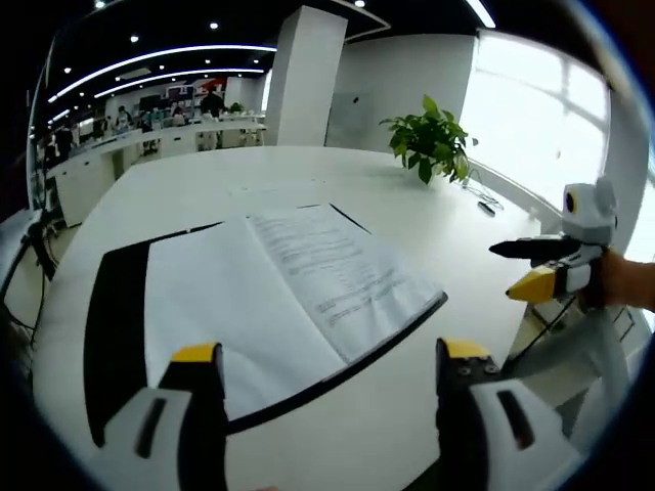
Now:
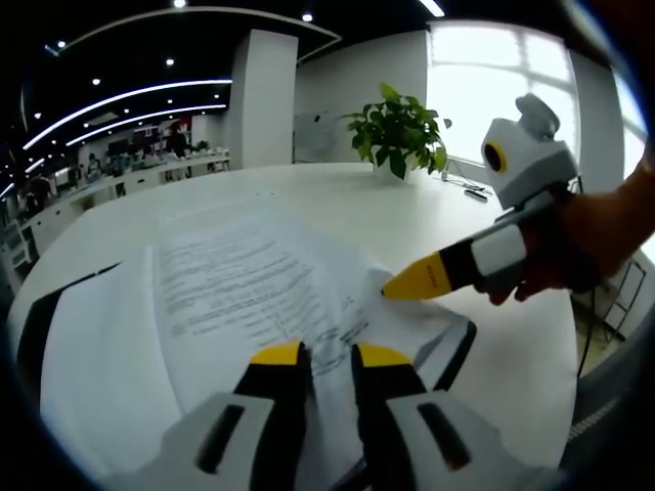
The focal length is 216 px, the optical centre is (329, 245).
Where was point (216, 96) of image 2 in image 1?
[255, 61]
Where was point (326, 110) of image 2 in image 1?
[366, 94]
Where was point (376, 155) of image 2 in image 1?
[408, 160]
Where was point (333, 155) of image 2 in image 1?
[366, 138]
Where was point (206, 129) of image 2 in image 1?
[240, 91]
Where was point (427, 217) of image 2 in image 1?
[438, 222]
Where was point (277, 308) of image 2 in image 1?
[348, 265]
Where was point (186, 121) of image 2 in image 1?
[221, 81]
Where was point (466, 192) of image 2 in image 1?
[479, 204]
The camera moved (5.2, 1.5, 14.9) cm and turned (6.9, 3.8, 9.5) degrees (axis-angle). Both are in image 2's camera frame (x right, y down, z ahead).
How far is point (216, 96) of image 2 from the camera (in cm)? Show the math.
In image 1: (255, 61)
Lens distortion: too large to triangulate
Depth by eye ≈ 464.6 cm
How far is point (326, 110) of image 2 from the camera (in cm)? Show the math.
In image 1: (366, 94)
Lens distortion: too large to triangulate
Depth by eye ≈ 288.7 cm
